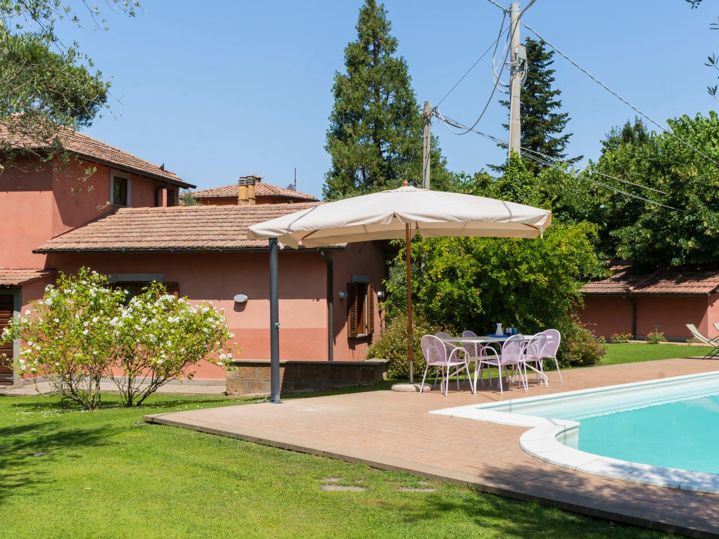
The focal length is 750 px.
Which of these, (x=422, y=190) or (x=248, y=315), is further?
(x=248, y=315)

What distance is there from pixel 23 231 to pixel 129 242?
9.36 ft

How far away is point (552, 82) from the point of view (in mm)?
45660

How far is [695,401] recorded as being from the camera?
45.8ft

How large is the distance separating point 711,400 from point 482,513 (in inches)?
416

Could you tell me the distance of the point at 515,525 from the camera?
5.17 meters

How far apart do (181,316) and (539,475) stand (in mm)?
7518

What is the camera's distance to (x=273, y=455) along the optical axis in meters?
7.53

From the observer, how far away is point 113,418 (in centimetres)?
1038

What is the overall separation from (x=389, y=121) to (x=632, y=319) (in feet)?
54.9

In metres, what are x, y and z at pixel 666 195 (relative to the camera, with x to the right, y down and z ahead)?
(13.16, -3.18, 32.12)

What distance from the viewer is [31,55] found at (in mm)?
8006

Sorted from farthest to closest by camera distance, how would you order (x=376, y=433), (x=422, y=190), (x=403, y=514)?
(x=422, y=190)
(x=376, y=433)
(x=403, y=514)

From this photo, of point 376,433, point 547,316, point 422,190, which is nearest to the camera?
point 376,433

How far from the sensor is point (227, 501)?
577cm

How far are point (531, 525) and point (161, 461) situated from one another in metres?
3.75

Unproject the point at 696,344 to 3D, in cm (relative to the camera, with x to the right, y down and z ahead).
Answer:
(1289, 289, 2854)

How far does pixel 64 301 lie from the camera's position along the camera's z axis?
12420 mm

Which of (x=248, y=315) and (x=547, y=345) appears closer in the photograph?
(x=547, y=345)

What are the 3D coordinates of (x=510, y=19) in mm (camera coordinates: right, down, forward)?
(3876, -6396, 19387)

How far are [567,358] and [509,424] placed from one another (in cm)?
1007

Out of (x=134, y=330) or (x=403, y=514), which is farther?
(x=134, y=330)

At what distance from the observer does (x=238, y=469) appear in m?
6.91
